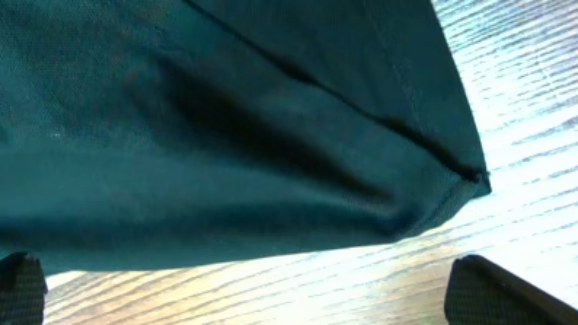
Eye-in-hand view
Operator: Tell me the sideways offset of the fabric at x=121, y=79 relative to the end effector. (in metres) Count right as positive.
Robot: -0.049
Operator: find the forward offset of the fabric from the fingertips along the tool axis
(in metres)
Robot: 0.102
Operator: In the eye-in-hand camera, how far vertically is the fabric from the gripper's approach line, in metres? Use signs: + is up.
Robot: 0.003
